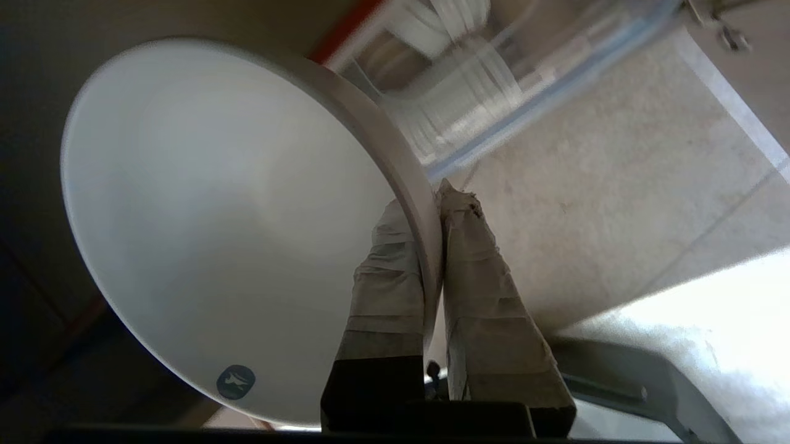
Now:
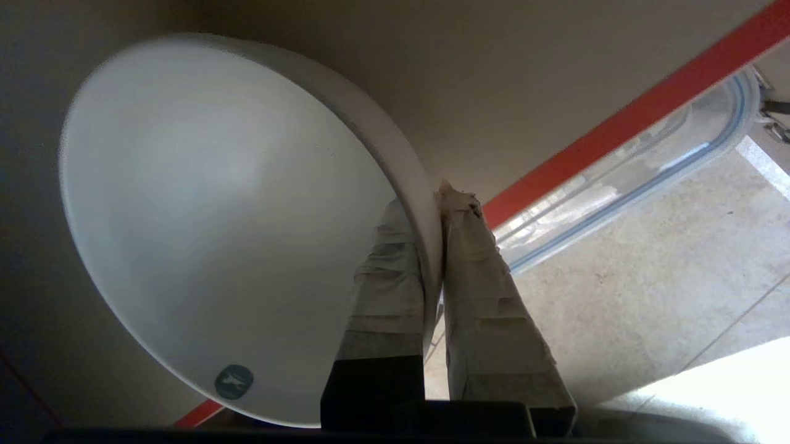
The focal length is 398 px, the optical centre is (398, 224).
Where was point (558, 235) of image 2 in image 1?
[505, 120]
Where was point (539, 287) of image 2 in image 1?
[506, 216]
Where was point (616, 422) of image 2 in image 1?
[569, 347]
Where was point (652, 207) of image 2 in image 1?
[616, 136]
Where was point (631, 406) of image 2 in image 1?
[584, 333]
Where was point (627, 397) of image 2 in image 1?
[582, 325]
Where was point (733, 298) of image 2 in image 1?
[685, 228]
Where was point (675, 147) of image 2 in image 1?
[614, 25]
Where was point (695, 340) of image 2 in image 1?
[648, 269]
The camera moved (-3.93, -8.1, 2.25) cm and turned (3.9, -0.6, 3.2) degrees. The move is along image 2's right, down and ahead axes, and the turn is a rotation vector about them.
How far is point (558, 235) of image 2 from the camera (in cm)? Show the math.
Same point in image 1: (505, 120)
Lens distortion: small
Without the rotation = (505, 120) rotated by (-3.9, 0.6, -3.2) degrees = (503, 142)
Shift in y = 142 - 235 = -93 px
Pixels from centre = 142 - 224 = -82 px
Depth = (focal length * move down - pixels from centre * move ahead) / shift = (398 * (-8.1) - (-82) * 2.25) / (-93) = (-3223.8 - (-184.5)) / (-93) = -3039.3 / (-93) = 32.7 cm
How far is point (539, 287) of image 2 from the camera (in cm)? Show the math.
Same point in image 1: (506, 216)
Lens distortion: small
Without the rotation = (506, 216) rotated by (-3.9, 0.6, -3.2) degrees = (511, 237)
Shift in y = 237 - 287 = -50 px
Pixels from centre = 237 - 224 = 13 px
Depth = (focal length * move down - pixels from centre * move ahead) / shift = (398 * (-8.1) - 13 * 2.25) / (-50) = (-3223.8 - 29.25) / (-50) = -3253.05 / (-50) = 65.1 cm
